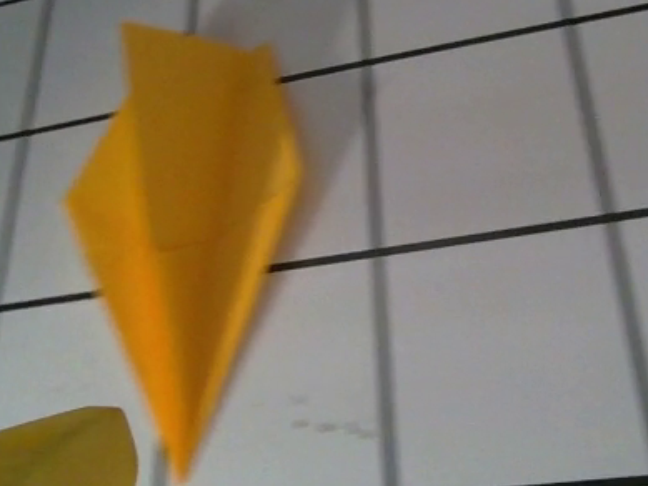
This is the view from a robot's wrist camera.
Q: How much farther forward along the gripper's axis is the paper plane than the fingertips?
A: Looks like 7.4 inches.
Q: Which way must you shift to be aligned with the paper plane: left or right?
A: Easy: left.
